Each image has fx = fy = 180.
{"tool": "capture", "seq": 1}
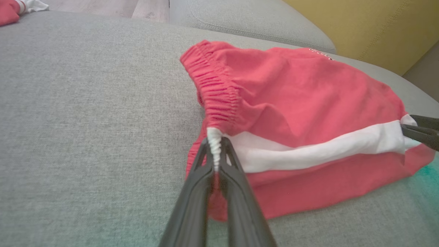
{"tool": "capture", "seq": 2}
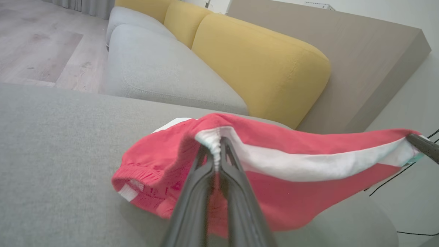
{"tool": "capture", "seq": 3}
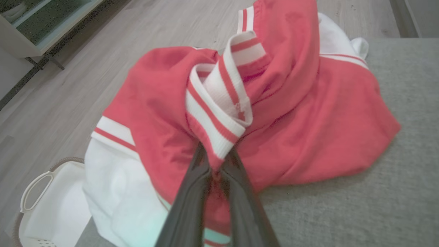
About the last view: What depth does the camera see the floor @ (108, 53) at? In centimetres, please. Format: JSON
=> {"result_cm": 112.3}
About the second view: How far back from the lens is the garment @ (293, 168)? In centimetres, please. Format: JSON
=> {"result_cm": 13.5}
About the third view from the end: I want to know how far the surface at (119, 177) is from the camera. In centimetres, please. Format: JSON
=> {"result_cm": 11.5}
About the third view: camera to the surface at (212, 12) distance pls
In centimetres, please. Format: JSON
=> {"result_cm": 104.8}
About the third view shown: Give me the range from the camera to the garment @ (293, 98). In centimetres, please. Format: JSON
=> {"result_cm": 10.2}
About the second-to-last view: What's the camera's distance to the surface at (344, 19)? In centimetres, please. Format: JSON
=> {"result_cm": 87.1}
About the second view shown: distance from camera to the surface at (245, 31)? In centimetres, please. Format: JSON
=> {"result_cm": 105.4}
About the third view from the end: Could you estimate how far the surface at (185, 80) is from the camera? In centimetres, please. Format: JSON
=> {"result_cm": 19.5}
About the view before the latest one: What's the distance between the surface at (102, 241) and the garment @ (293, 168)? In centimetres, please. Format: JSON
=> {"result_cm": 19.1}
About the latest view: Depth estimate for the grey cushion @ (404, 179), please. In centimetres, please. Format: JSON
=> {"result_cm": 9.1}
